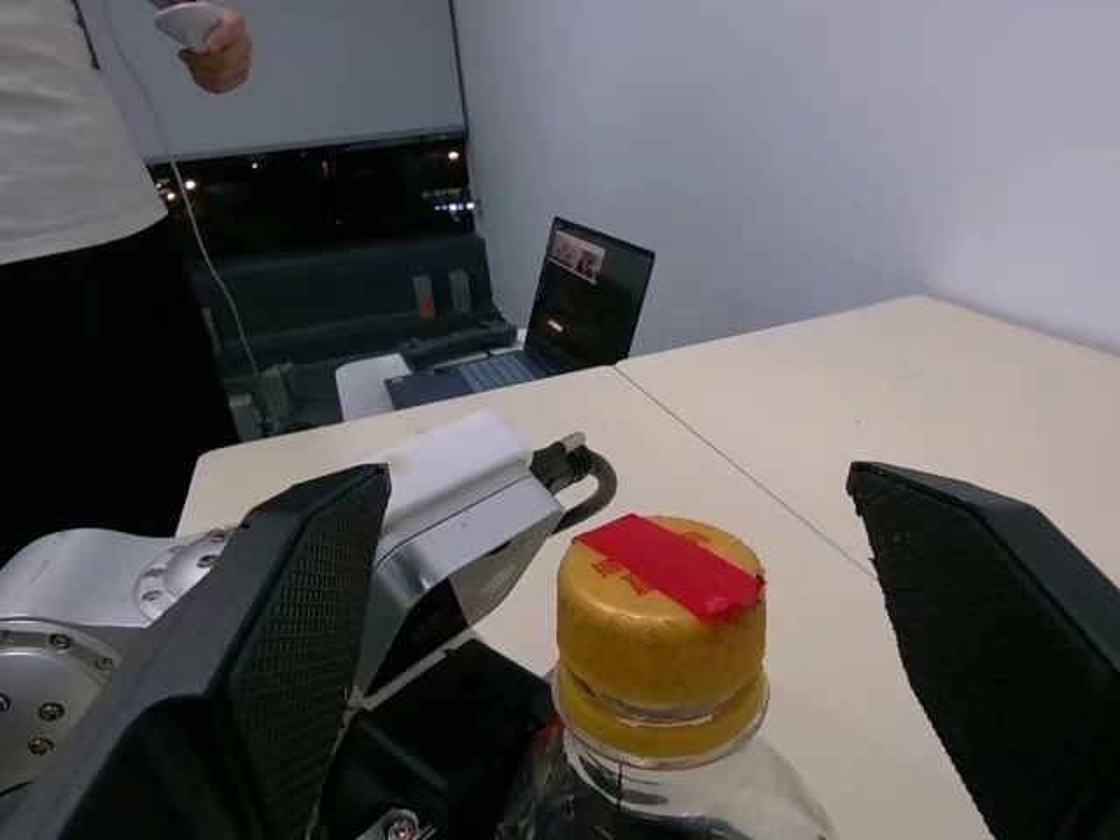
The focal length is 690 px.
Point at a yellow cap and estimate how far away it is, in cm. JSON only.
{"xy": [643, 664], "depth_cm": 8.1}
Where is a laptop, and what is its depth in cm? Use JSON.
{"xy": [592, 284], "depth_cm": 91.5}
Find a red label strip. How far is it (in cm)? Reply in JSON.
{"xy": [683, 569], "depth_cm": 8.8}
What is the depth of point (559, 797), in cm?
10.2
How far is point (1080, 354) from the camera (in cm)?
59.5
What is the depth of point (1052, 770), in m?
0.063
